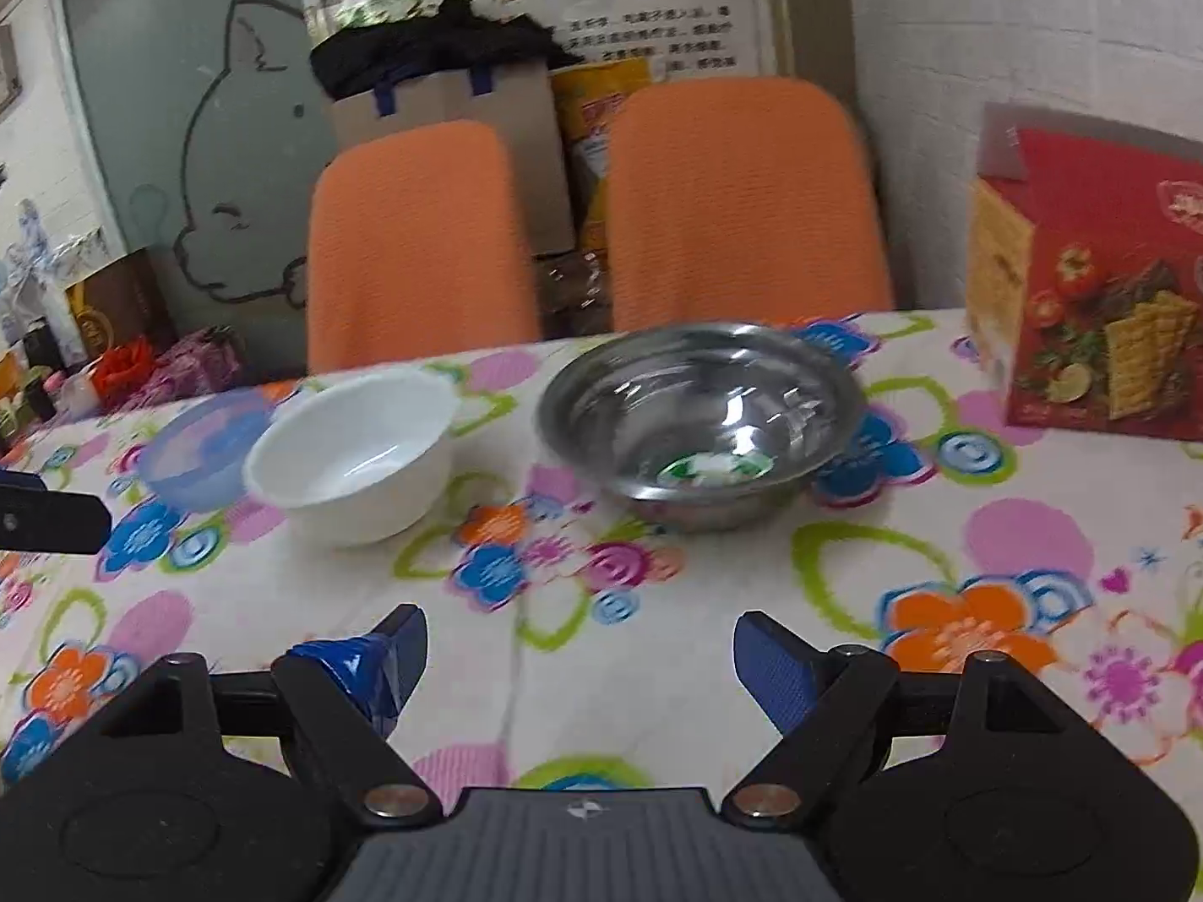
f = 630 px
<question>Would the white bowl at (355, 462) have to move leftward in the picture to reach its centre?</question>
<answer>no</answer>
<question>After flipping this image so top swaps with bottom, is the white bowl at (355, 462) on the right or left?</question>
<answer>left</answer>
